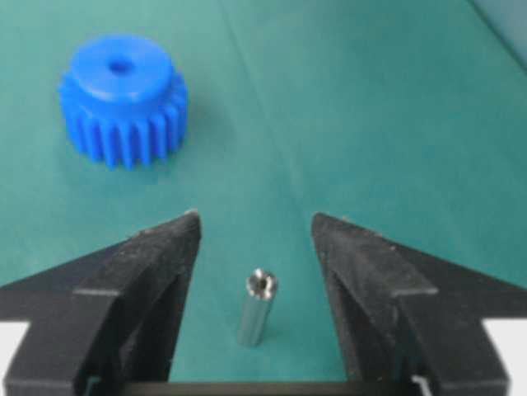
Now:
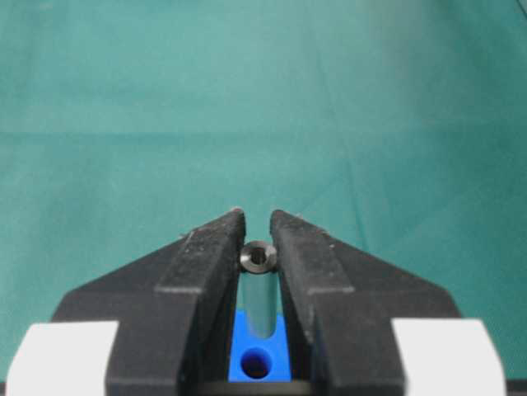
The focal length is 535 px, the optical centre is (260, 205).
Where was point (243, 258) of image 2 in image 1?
moved
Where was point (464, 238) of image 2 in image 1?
[315, 22]
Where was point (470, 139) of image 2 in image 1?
out of view
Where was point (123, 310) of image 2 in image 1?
on the gripper
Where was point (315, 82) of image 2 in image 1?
out of view
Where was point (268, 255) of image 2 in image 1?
moved
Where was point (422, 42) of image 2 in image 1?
out of view
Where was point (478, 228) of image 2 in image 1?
[327, 15]
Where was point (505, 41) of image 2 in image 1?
out of view
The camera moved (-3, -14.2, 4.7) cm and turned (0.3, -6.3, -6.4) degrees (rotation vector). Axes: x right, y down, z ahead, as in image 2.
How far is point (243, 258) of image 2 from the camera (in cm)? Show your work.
Match in image 1: it moved, so can't triangulate
Depth ≈ 15.2 cm
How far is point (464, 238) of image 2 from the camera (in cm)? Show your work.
Match in image 1: (315, 22)
Lens distortion: small
Without the rotation = (315, 22) rotated by (-0.3, 6.3, 6.4) degrees = (396, 32)
Parallax in y = 32 − 238 = -206 px
Pixels from centre = 32 − 205 = -173 px
Depth = (focal length × move down − pixels from centre × move ahead) ÷ parallax = (535 × (-14.2) − (-173) × 4.7) ÷ (-206) = (-7597 − (-813.1)) ÷ (-206) = -6783.9 ÷ (-206) = 32.9 cm
